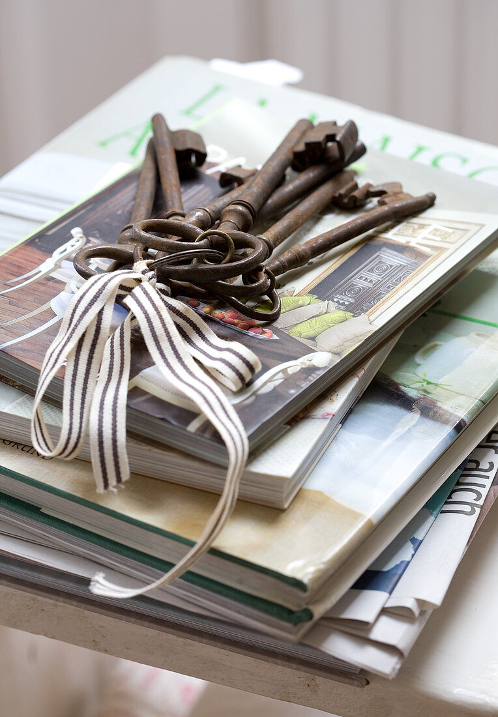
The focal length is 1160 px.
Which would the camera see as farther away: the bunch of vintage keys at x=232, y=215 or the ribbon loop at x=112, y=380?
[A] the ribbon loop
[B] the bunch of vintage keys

B

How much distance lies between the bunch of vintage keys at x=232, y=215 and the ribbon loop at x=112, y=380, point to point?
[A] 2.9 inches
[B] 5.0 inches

B

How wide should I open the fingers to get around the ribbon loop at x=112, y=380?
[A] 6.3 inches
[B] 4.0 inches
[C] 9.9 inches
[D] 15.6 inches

B

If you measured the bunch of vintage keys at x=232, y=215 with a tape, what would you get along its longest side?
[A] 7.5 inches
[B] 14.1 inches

A

